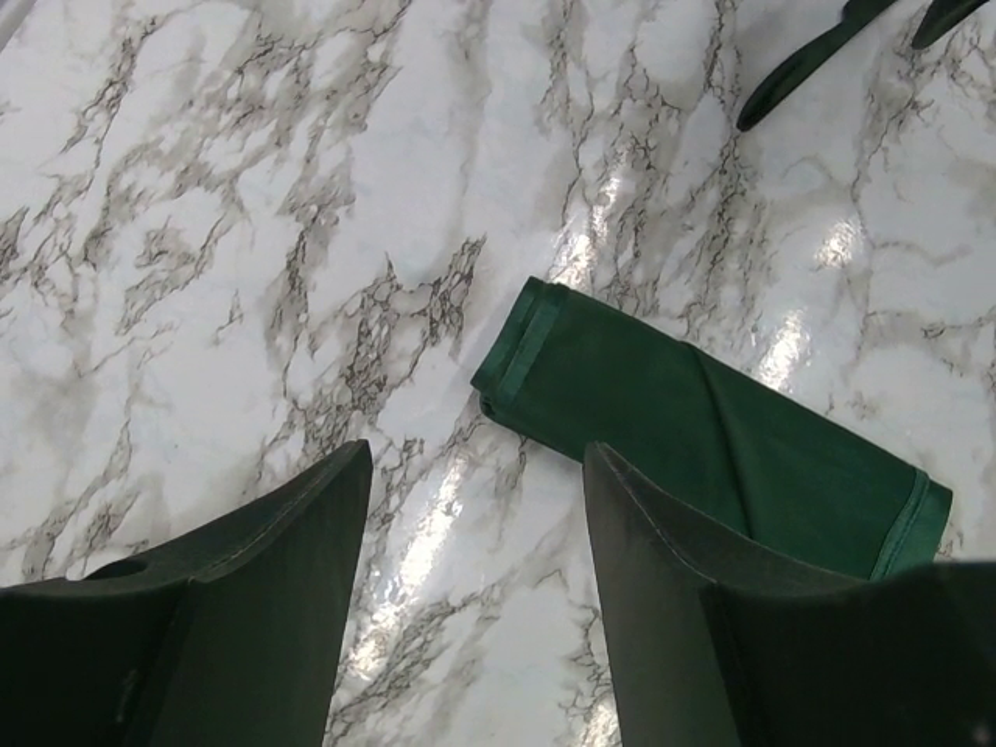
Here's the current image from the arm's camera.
In this image, how far are the gripper's fingertips from the glossy black knife seen at 845,30?
A: 208 millimeters
B: 384 millimeters
C: 61 millimeters
D: 113 millimeters
=> B
In this image, how far are the gripper's fingertips from the marble seen at 282,210?
A: 1196 millimeters
B: 273 millimeters
C: 572 millimeters
D: 131 millimeters
=> B
